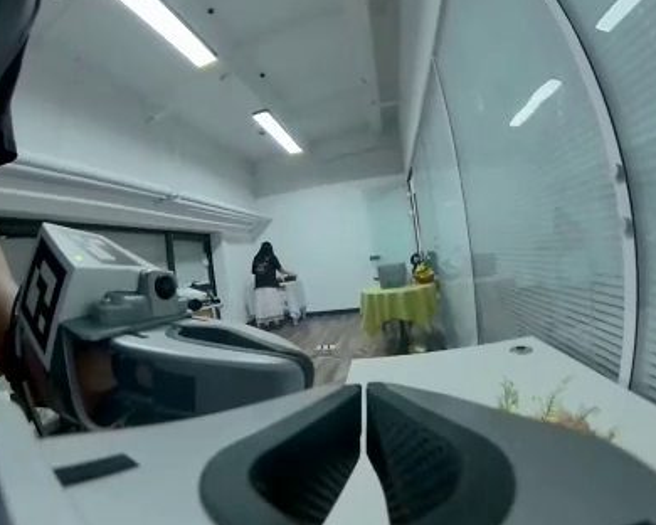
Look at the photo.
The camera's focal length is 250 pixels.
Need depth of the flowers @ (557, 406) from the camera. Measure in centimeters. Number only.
32.4
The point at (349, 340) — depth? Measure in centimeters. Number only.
314.6
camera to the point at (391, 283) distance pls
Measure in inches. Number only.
97.9
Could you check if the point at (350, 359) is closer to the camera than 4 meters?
Yes
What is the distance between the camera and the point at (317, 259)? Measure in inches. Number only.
171.4
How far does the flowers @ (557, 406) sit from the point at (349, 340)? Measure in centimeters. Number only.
291.7
